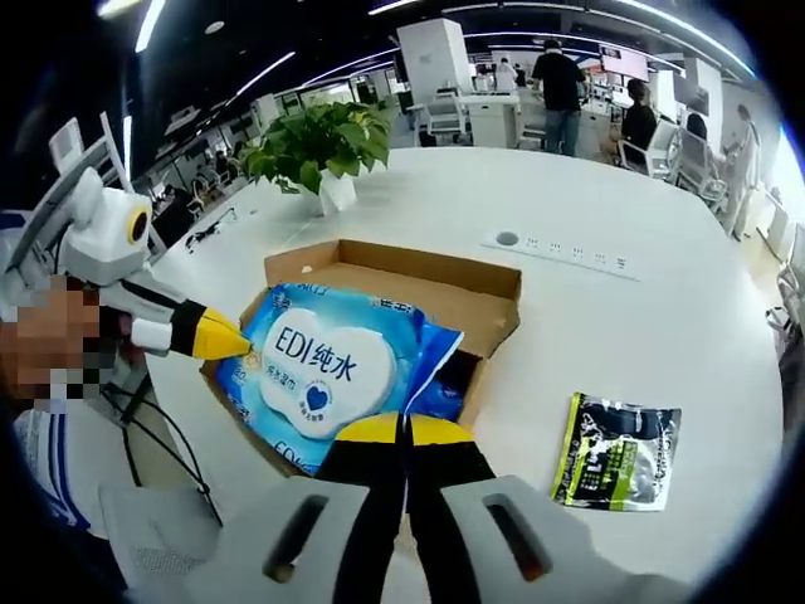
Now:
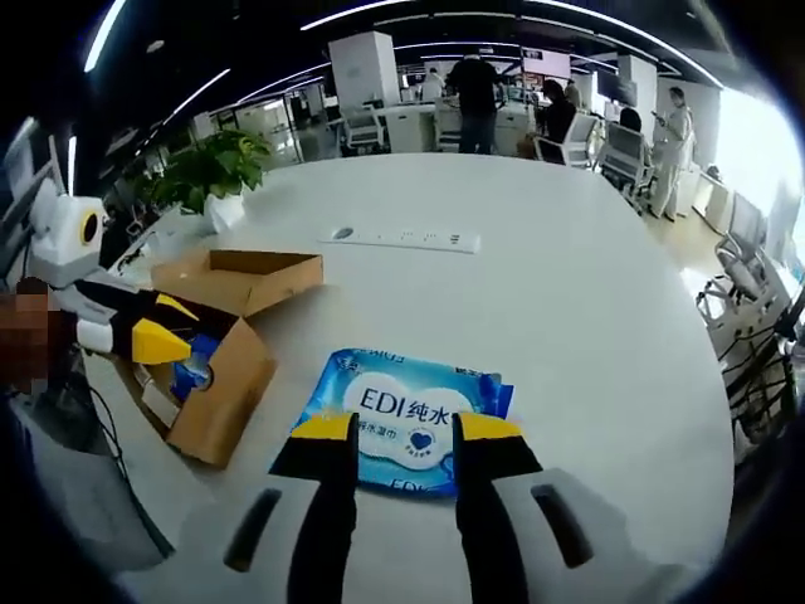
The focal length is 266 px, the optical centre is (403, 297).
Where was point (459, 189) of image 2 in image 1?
[600, 202]
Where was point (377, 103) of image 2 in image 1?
[453, 91]
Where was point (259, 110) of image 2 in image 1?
[324, 93]
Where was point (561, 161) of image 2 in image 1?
[645, 168]
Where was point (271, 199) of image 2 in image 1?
[386, 184]
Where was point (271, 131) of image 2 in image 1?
hidden
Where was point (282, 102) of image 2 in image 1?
[347, 87]
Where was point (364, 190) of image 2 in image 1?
[503, 188]
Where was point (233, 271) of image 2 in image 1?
[377, 269]
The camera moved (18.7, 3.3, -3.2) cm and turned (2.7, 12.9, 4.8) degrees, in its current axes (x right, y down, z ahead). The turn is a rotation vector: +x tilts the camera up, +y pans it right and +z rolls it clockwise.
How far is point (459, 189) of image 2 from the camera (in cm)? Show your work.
Match in image 1: (600, 202)
Lens distortion: too large to triangulate
Depth by eye ~ 59.4 cm
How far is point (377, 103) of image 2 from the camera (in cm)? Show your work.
Match in image 1: (453, 91)
Lens distortion: too large to triangulate
Depth by eye ~ 410.7 cm
